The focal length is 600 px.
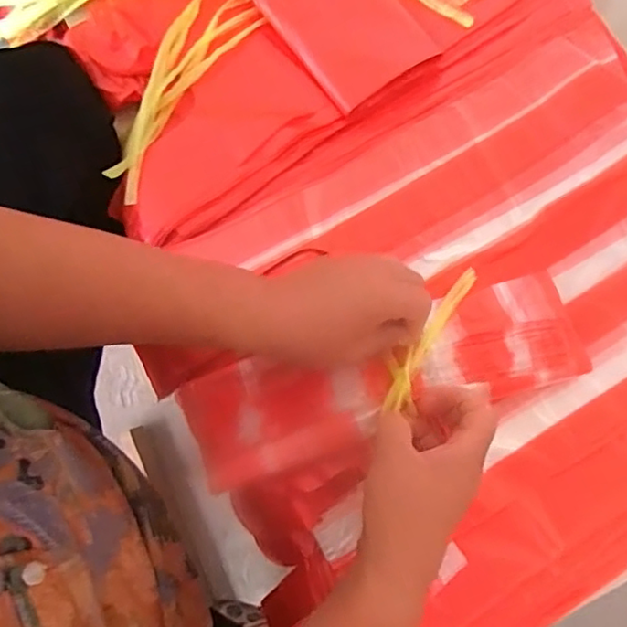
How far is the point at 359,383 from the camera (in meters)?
0.449

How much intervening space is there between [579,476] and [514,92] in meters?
0.336

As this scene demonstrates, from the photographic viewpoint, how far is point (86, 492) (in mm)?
370

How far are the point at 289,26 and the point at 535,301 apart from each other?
13.17 inches

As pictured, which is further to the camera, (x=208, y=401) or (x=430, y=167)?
(x=430, y=167)

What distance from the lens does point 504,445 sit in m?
0.471

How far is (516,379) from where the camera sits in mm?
460

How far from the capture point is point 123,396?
3.048ft

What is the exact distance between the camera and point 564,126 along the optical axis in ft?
1.730

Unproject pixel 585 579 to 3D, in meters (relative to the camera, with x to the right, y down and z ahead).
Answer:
(0.211, 0.207, 0.464)

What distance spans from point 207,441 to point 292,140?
0.272 meters

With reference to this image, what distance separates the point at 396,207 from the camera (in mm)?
517

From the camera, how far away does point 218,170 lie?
0.526 metres

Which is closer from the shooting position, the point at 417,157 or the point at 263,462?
the point at 263,462

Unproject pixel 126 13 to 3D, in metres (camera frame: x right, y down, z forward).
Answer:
(-0.174, -0.280, 0.556)

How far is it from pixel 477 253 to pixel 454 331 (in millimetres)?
84

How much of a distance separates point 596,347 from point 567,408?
5.8 centimetres

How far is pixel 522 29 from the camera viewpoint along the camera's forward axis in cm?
57.4

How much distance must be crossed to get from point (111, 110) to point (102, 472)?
13.14 inches

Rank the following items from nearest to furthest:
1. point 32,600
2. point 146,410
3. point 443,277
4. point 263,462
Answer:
point 32,600, point 263,462, point 443,277, point 146,410

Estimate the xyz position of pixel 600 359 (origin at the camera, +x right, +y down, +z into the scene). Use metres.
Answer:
(0.236, 0.038, 0.489)

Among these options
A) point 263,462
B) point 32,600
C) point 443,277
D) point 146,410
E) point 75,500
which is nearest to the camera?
point 32,600
